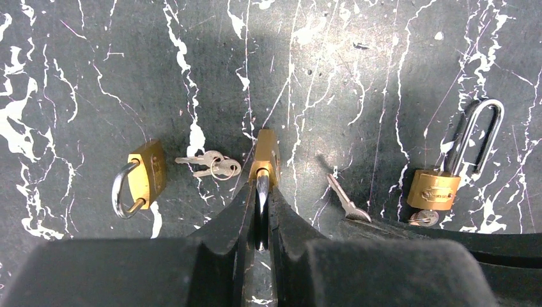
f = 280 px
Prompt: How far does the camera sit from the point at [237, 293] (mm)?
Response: 59

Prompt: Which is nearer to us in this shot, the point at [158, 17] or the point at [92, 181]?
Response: point at [158, 17]

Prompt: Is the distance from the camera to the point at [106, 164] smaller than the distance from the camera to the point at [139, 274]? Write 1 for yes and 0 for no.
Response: 0

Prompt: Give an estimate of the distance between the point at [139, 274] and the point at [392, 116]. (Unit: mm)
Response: 187

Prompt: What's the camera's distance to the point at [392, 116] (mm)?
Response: 184

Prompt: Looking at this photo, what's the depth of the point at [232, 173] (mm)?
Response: 193

